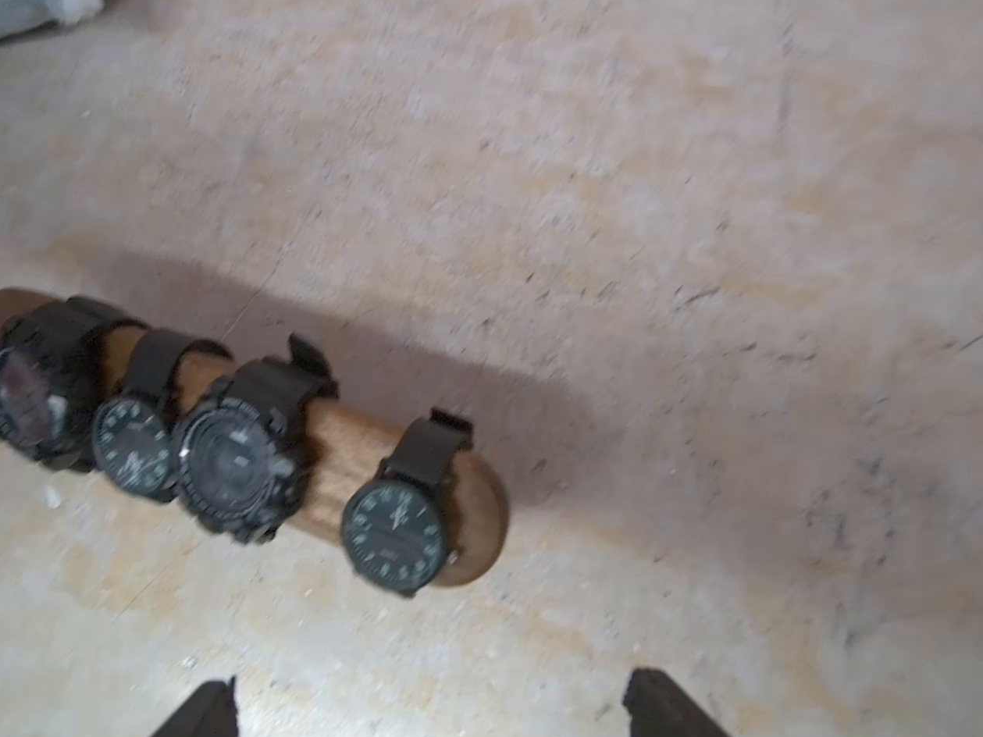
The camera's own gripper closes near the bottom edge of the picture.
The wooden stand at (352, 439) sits 12 centimeters from the gripper's fingertips.
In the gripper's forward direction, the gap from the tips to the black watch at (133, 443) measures 11 centimeters.
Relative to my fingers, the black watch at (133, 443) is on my left.
